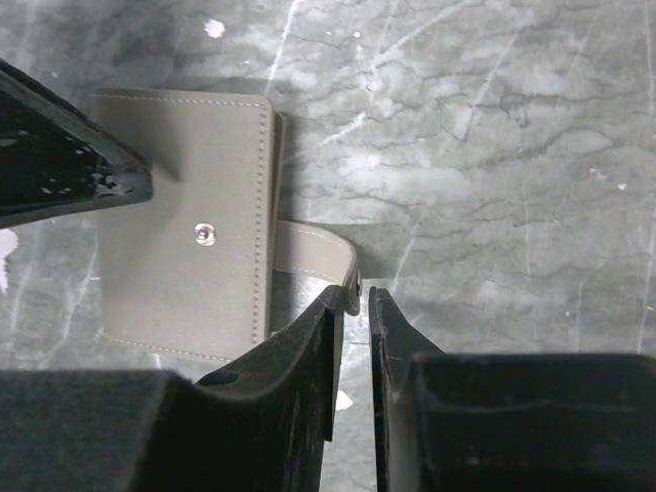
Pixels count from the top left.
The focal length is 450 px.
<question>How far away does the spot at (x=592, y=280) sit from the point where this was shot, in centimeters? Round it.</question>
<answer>15</answer>
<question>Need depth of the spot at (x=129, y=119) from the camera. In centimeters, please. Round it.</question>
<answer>17</answer>
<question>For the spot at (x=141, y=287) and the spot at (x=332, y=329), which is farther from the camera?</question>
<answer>spot at (x=141, y=287)</answer>
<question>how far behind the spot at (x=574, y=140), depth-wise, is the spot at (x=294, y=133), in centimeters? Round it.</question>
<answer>3</answer>
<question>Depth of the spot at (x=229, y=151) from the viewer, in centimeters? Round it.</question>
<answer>17</answer>
